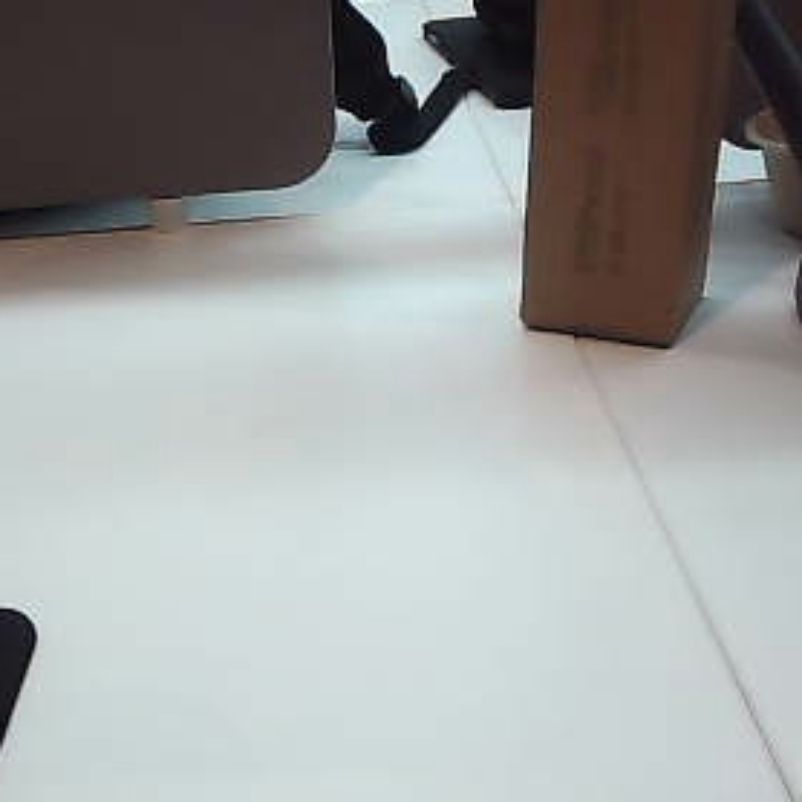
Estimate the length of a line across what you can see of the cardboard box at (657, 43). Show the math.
Actual size ≈ 7.7 cm
Edges: (534, 37), (732, 48)
Size in pixels = √((732 − 534)² + (48 − 37)²) = 198 px
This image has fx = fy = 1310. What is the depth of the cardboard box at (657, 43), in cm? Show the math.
Distance from the camera = focal length × actual size ÷ size in pixels = 1310 × 7.7 ÷ 198 = 50.9 cm
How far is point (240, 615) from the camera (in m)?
0.41
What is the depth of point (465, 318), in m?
0.61
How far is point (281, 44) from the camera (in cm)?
71.5
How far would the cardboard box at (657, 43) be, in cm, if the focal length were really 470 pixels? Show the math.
Distance from the camera = focal length × actual size ÷ size in pixels = 470 × 7.7 ÷ 198 = 18.3 cm
